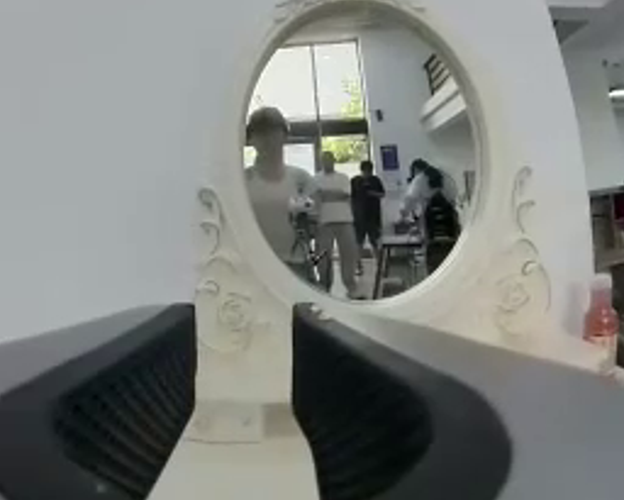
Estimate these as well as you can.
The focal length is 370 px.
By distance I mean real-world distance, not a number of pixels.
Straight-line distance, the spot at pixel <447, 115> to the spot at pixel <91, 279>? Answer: The distance is about 802 mm.
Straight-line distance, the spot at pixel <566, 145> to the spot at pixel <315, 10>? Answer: The distance is about 585 mm.
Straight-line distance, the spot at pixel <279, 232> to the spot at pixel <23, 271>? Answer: The distance is about 593 mm.
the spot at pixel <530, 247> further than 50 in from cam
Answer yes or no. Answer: no
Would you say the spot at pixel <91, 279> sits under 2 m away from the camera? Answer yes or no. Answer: yes
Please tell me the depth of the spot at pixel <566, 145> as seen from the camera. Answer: The spot at pixel <566, 145> sits about 694 mm away.
